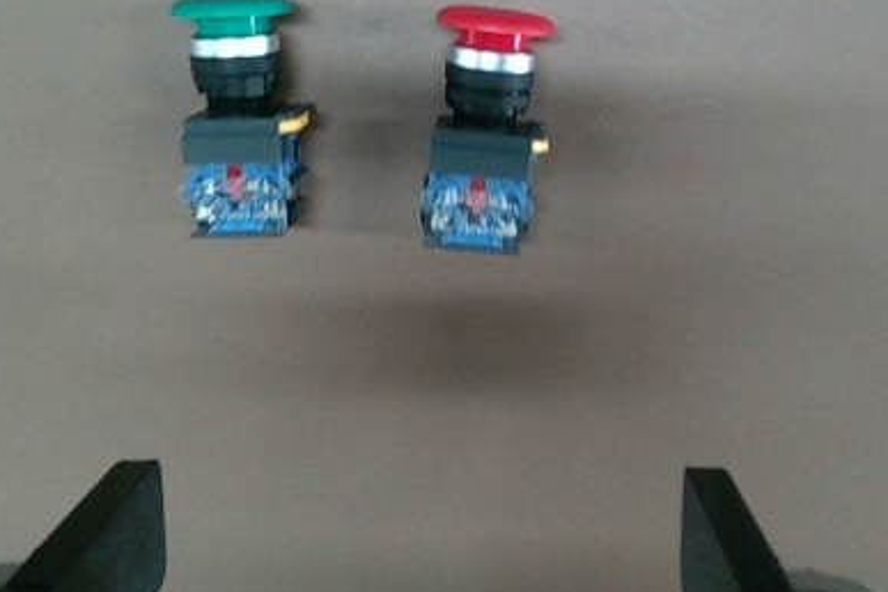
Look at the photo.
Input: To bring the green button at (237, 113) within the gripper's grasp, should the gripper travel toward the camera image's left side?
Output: yes
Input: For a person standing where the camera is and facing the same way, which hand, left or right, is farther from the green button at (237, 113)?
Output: right
